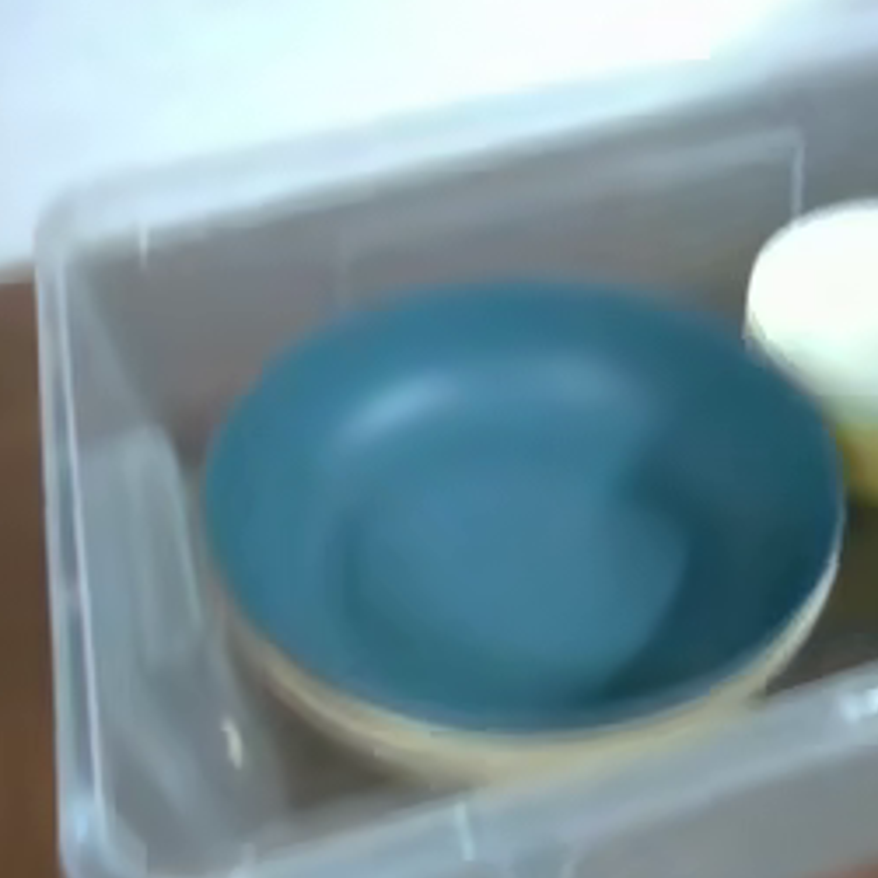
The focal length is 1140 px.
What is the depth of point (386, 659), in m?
0.356
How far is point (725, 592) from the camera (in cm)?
37.1
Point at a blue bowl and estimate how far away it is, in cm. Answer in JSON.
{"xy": [529, 477], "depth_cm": 42.6}
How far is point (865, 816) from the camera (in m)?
0.308
